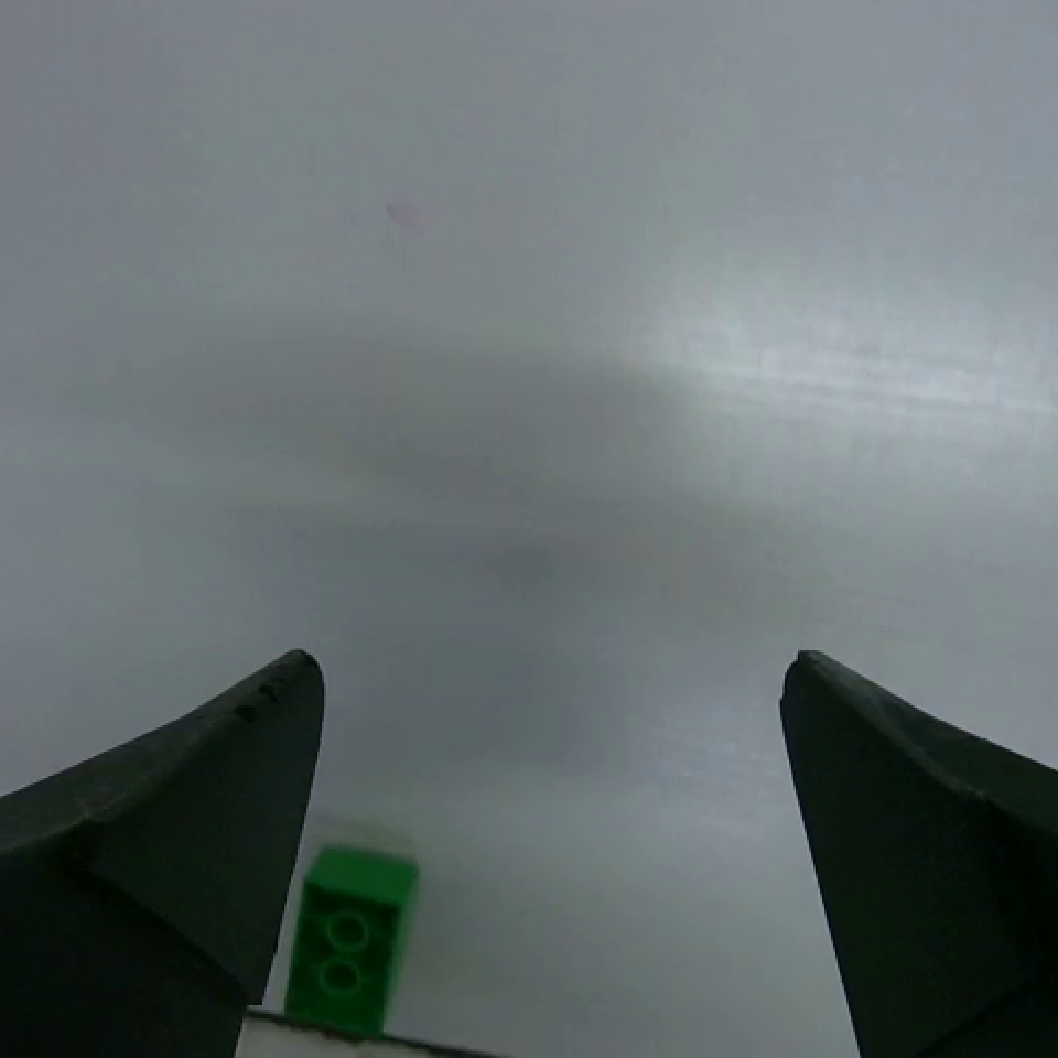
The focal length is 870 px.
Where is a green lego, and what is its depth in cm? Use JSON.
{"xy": [351, 937], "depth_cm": 25.8}
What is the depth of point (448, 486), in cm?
25.4
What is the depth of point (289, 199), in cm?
24.5
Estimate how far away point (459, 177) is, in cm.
24.0
